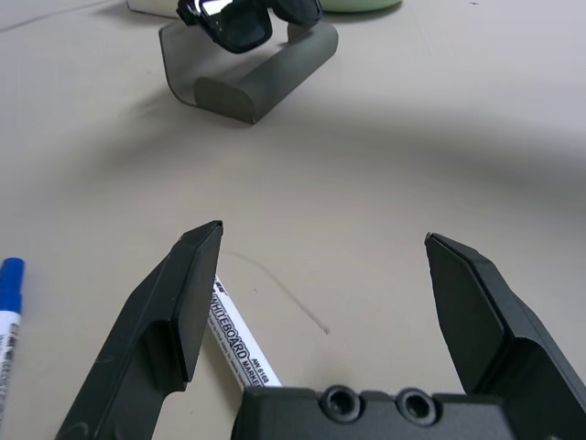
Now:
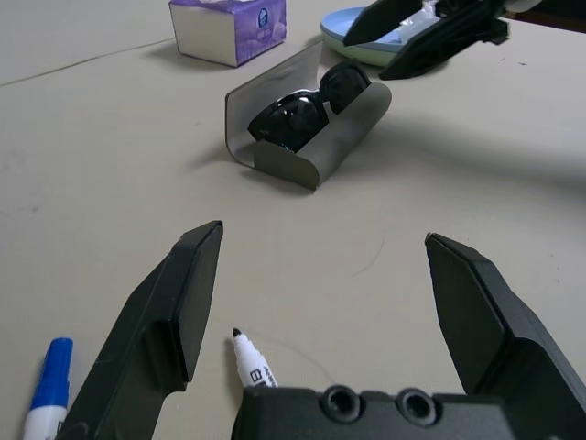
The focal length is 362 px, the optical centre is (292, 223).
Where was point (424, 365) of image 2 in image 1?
[356, 256]
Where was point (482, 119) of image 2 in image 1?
[428, 54]
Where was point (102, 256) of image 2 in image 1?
[51, 189]
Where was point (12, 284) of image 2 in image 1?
out of view
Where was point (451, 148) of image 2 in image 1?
[396, 79]
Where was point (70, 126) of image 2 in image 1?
[17, 81]
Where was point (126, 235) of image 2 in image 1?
[75, 170]
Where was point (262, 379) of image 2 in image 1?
hidden
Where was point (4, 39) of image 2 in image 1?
out of view
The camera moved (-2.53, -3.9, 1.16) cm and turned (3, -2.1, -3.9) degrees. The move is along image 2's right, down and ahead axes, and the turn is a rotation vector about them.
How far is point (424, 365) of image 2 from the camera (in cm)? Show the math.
Same point in image 1: (356, 256)
Lens distortion: small
With the camera's turn undone = (356, 256) rotated by (-3, 2.1, 3.9) degrees = (367, 280)
Disparity in y = 280 - 365 = -85 px
Pixels from centre = 280 - 223 = 57 px
Depth = (focal length × move down - pixels from centre × move ahead) / disparity = (362 × (-3.9) - 57 × 1.16) / (-85) = (-1411.8 - 66.12) / (-85) = -1477.92 / (-85) = 17.4 cm
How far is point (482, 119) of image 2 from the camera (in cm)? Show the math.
Same point in image 1: (428, 54)
Lens distortion: small
With the camera's turn undone = (428, 54) rotated by (-3, 2.1, 3.9) degrees = (451, 84)
Disparity in y = 84 - 119 = -35 px
Pixels from centre = 84 - 223 = -139 px
Depth = (focal length × move down - pixels from centre × move ahead) / disparity = (362 × (-3.9) - (-139) × 1.16) / (-35) = (-1411.8 - (-161.24)) / (-35) = -1250.56 / (-35) = 35.7 cm
